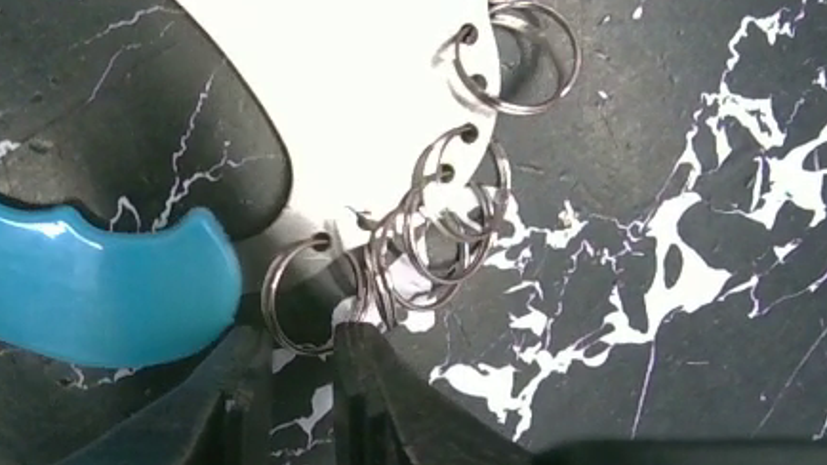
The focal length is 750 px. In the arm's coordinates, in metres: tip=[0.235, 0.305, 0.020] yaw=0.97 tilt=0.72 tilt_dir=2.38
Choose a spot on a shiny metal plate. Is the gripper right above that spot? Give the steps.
Shiny metal plate: pixel (281, 6)
Where the gripper would land: (276, 321)
Error right in the picture ≈ 0.001 m
Error up in the picture ≈ 0.062 m
Picture right, in the arm's axes = (cos(yaw), sin(yaw)) = (cos(0.97), sin(0.97)) = (0.565, 0.825)
Picture up, in the arm's axes = (-sin(yaw), cos(yaw)) = (-0.825, 0.565)
Move = error right * picture right + error up * picture up = 0.001 * (0.565, 0.825) + 0.062 * (-0.825, 0.565) = (-0.051, 0.036) m
Goal = tip + move = (0.235, 0.305) + (-0.051, 0.036) = (0.184, 0.341) m
Length of the move = sqrt((-0.051)^2 + 0.036^2) = 0.062 m
Lined up (within 0.02 m)? 0.062 >= 0.02, so no
